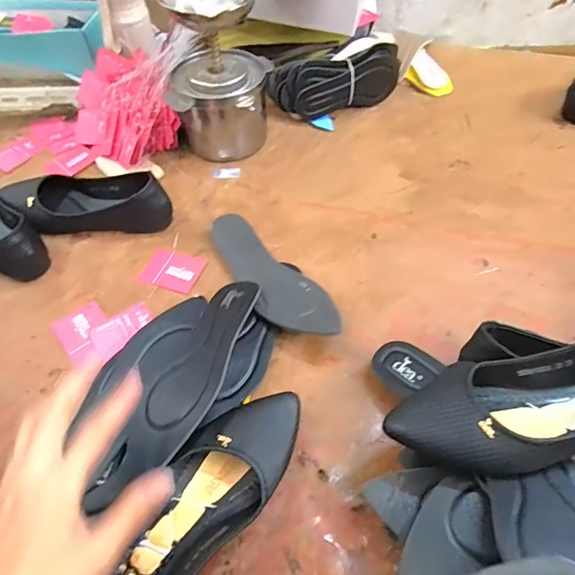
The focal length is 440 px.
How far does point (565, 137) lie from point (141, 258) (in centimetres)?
69.7

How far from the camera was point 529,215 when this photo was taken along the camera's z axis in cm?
62.8

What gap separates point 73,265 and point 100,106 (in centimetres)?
28.0

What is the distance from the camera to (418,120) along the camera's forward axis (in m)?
0.771

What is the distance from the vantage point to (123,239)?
60.1cm

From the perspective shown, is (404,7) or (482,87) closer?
(482,87)

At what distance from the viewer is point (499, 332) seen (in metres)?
0.444

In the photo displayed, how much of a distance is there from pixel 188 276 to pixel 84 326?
5.31 inches

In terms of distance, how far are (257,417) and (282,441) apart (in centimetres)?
3.2

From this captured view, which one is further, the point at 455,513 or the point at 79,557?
the point at 455,513

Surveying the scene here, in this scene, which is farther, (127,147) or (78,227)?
(127,147)

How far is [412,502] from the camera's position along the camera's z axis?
14.61 inches

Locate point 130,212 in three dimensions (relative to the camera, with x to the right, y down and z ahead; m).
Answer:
(-0.209, -0.100, 0.586)

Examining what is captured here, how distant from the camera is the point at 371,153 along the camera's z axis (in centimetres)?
71.5

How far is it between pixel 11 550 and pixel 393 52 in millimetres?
852

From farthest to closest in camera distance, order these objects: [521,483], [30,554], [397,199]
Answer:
1. [397,199]
2. [521,483]
3. [30,554]

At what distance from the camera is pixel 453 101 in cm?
79.4

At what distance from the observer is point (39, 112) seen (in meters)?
0.735

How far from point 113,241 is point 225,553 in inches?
16.10

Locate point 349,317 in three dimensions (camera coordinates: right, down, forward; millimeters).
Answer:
(73, 35, 520)

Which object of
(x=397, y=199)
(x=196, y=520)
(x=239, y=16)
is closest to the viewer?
(x=196, y=520)

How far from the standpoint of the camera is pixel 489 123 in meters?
0.748

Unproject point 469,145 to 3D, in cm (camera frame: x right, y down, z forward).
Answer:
(29.9, -23.3, 72.1)
